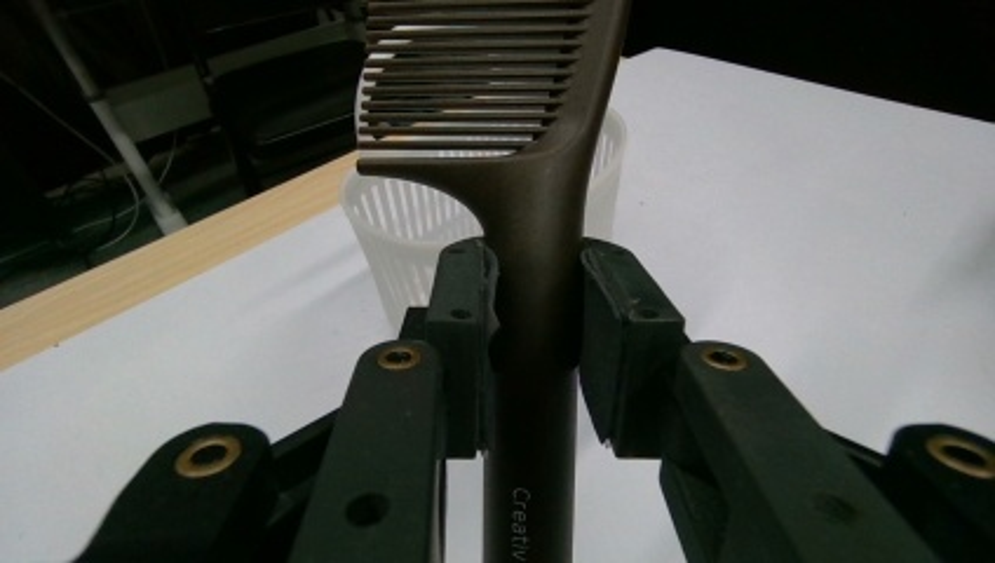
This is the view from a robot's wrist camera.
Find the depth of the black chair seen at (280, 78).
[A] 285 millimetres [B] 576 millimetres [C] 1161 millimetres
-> [C] 1161 millimetres
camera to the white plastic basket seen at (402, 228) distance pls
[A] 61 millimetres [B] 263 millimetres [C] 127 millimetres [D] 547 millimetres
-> [B] 263 millimetres
